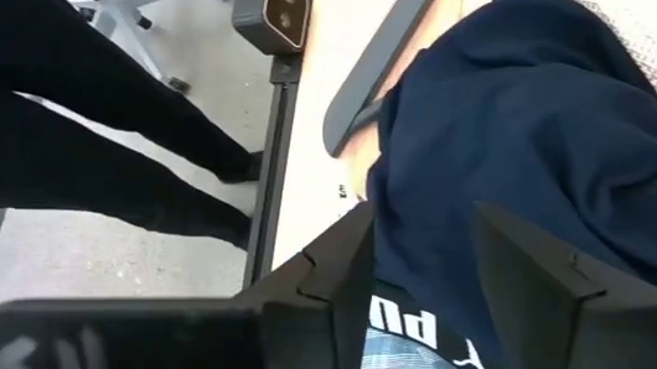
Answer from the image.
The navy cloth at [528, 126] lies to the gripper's right.
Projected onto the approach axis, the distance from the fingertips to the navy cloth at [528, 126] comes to 3 centimetres.
